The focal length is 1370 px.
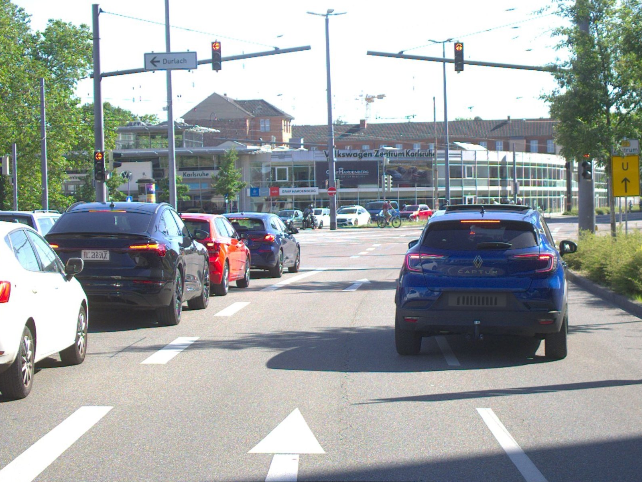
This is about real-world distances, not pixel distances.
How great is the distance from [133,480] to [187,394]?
3.62 meters

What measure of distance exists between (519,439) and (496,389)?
2.64m

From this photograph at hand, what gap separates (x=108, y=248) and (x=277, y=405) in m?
6.90

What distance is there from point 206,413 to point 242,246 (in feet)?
46.4

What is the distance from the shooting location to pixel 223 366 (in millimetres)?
13565

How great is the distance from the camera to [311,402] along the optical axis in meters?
11.0

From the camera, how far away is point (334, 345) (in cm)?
1576

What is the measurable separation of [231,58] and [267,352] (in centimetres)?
2467

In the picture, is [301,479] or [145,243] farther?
[145,243]

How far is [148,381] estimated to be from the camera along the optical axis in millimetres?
12396

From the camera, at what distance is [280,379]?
12461 mm

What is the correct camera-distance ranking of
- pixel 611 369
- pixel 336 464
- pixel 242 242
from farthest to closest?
pixel 242 242, pixel 611 369, pixel 336 464

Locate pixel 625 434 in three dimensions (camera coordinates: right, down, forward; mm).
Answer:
(2144, 1356, 9704)

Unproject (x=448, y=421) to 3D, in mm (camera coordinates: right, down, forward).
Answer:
(932, 1314, 10074)

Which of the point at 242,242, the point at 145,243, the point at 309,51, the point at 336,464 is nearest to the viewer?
the point at 336,464

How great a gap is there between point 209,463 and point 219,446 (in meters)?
0.49

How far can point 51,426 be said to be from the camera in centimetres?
982

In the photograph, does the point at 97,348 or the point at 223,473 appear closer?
the point at 223,473

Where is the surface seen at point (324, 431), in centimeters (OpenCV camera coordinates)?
(3, 134, 975)

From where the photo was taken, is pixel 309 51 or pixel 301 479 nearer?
pixel 301 479

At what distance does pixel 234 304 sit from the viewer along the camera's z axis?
862 inches

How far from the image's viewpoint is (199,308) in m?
21.0

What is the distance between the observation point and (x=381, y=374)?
13.1 meters
